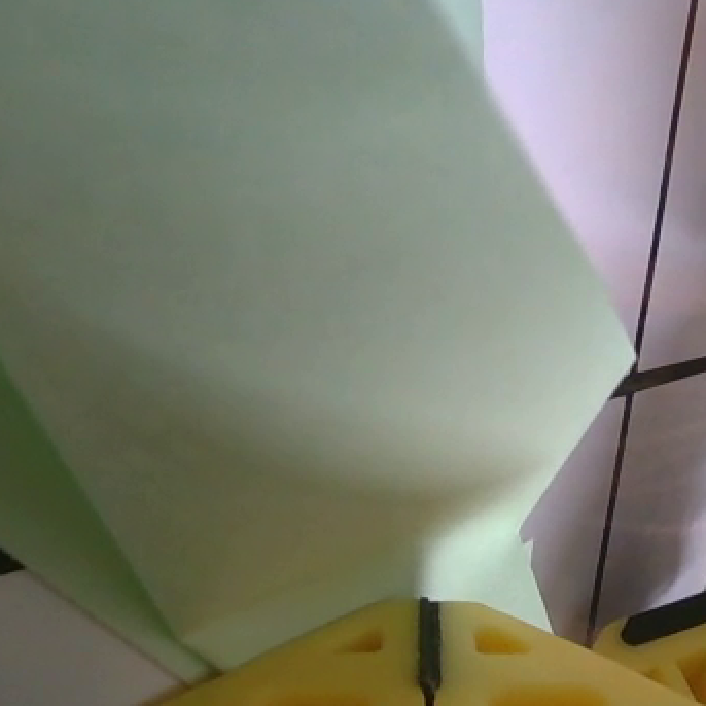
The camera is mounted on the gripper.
Prompt: Under 15 cm from my fingertips to the paper seen at <163, 93>? Yes or no?
Response: yes

